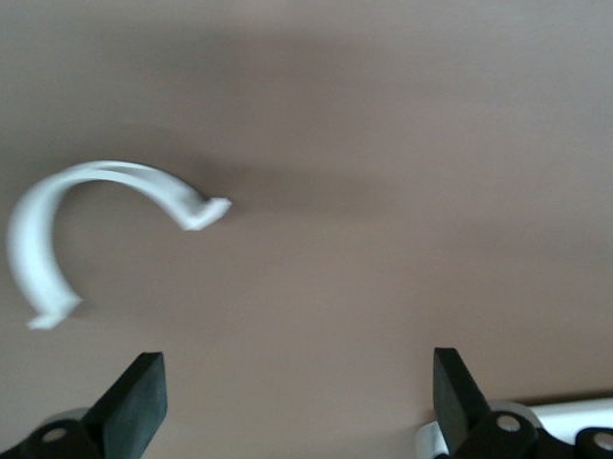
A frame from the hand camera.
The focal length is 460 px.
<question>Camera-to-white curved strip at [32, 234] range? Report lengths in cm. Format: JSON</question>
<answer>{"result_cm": 36.5}</answer>
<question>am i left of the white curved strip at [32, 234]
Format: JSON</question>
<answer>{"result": false}</answer>
